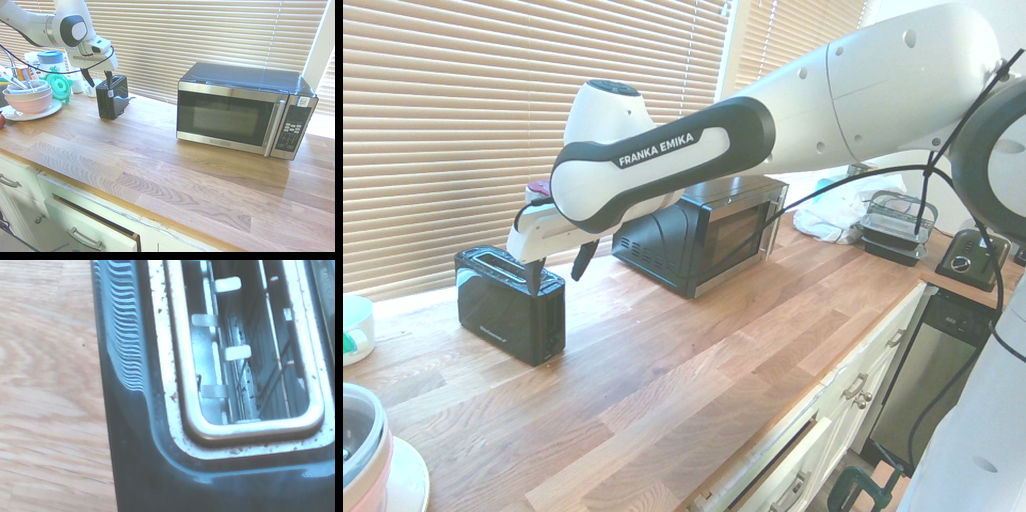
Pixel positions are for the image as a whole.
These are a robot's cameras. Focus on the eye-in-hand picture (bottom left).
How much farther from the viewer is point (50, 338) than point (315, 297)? roughly 5.8 inches
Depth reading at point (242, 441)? roughly 6.2 inches
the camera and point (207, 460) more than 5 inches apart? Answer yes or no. yes
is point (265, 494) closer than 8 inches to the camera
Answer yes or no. yes
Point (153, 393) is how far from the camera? roughly 6.1 inches
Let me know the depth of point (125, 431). roughly 6.0 inches
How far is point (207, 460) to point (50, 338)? roughly 7.2 inches
